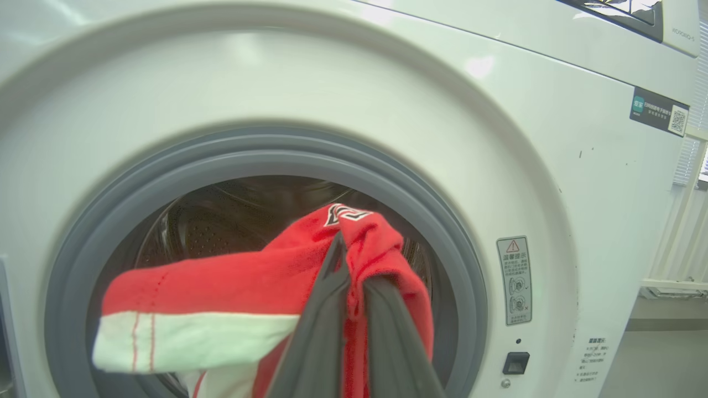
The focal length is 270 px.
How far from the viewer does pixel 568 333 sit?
20.3 cm

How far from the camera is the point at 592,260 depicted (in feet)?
0.612

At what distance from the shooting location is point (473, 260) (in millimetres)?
186

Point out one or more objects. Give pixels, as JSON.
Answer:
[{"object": "red-and-white clothes", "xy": [221, 287]}]

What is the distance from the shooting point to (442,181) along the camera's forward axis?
0.571 feet

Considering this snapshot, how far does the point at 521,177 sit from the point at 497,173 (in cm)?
1.6

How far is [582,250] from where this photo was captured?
7.26 inches

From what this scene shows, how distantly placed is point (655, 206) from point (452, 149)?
15.8 centimetres

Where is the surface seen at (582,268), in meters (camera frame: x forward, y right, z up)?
(0.188, 0.163, -0.040)

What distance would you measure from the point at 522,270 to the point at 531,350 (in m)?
0.073

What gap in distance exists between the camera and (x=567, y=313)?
7.86 inches

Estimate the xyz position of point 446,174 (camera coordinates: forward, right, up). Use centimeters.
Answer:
(17.3, 5.9, 2.4)

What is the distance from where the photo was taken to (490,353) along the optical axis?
0.211 metres

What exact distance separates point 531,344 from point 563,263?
7.2 centimetres

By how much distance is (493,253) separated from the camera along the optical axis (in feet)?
0.622
